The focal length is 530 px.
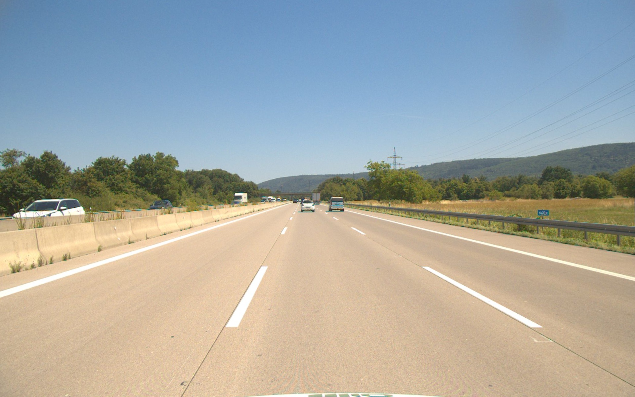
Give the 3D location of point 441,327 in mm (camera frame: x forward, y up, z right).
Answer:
(6492, -1528, 1439)

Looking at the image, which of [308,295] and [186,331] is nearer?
[186,331]

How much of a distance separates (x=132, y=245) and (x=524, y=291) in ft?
43.8

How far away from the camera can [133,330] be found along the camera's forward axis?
6.24 meters

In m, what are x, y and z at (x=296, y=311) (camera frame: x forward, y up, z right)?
(7.40, -1.53, -0.36)

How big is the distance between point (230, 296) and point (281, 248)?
8353mm

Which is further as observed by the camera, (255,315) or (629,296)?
(629,296)

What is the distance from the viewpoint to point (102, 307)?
763 centimetres

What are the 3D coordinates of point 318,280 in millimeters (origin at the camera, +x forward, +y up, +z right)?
(10277, -1561, -77)

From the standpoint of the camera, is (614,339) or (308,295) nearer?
(614,339)

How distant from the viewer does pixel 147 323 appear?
663 centimetres

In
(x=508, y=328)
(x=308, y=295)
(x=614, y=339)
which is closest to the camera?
(x=614, y=339)

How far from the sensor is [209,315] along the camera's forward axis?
711 centimetres

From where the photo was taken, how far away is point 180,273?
11210mm

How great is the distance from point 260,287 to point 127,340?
3.65 metres

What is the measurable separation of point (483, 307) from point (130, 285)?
6.09 metres

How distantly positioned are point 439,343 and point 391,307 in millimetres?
1974

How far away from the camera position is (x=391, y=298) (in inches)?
328

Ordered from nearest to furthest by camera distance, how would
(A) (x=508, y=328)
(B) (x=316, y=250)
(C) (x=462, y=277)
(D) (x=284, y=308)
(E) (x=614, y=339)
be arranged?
(E) (x=614, y=339) → (A) (x=508, y=328) → (D) (x=284, y=308) → (C) (x=462, y=277) → (B) (x=316, y=250)

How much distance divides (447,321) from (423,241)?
13571 millimetres

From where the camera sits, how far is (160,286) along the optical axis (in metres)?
9.53

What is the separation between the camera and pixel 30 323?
6.79 metres

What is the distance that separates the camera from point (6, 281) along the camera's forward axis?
33.2 ft
